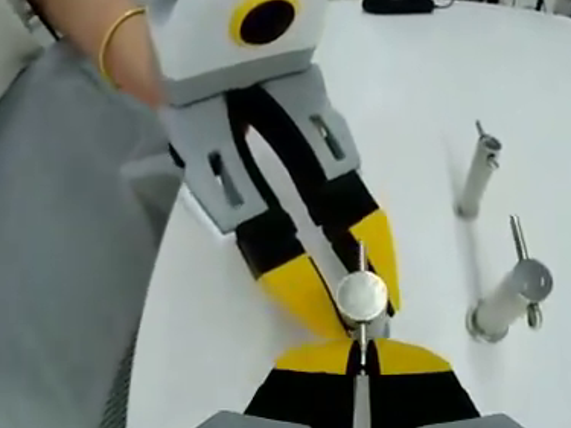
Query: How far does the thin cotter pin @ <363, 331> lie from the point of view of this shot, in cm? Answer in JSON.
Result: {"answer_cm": 11.9}
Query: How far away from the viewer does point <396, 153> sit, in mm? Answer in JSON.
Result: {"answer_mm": 232}
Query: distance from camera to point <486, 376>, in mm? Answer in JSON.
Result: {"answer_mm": 131}
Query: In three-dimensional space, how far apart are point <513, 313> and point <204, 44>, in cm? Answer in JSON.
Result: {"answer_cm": 16.2}
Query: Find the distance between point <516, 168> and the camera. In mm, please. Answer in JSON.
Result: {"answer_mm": 198}
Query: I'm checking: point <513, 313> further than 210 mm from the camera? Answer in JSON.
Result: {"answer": false}
